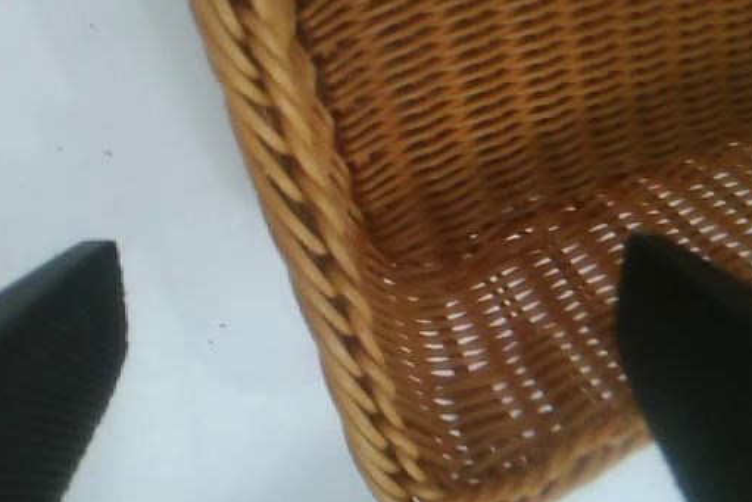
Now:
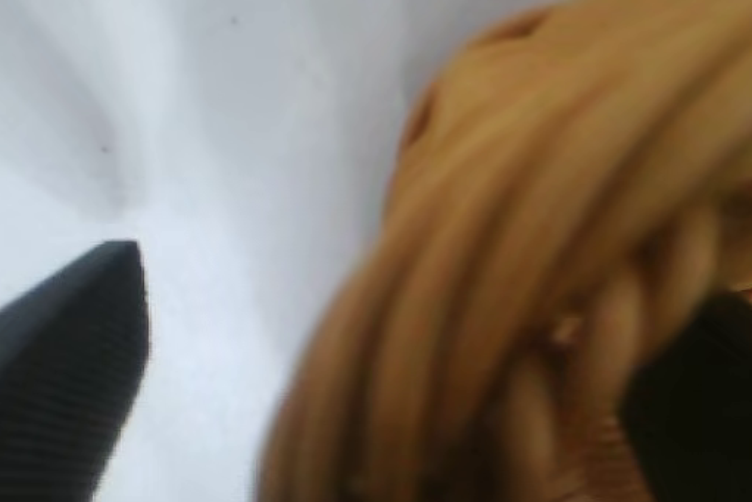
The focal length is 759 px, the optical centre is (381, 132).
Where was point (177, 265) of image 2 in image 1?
[139, 99]
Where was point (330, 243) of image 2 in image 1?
hidden
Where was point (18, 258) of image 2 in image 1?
[37, 98]
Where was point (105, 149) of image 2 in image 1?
[85, 19]
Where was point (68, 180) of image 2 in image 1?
[65, 42]
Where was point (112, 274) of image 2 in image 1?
on the gripper
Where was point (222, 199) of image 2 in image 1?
[163, 50]
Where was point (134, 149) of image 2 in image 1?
[104, 19]
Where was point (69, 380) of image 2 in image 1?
on the gripper
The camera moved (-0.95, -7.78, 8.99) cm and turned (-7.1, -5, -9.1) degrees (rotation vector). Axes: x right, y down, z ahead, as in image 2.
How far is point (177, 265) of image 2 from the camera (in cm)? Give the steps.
In image 1: (139, 99)
Lens distortion: small
Corrected for the turn = (139, 99) rotated by (7.1, 5, 9.1) degrees = (222, -27)
Parallax in y = -27 - 265 = -292 px
Pixels from centre = -27 - 132 = -159 px
Depth = (focal length * move down - pixels from centre * move ahead) / parallax = (759 * (-7.78) - (-159) * 8.99) / (-292) = (-5905.02 - (-1429.41)) / (-292) = -4475.61 / (-292) = 15.3 cm
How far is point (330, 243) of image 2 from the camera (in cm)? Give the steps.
In image 1: hidden, so can't triangulate
Estimated depth ≈ 16.1 cm
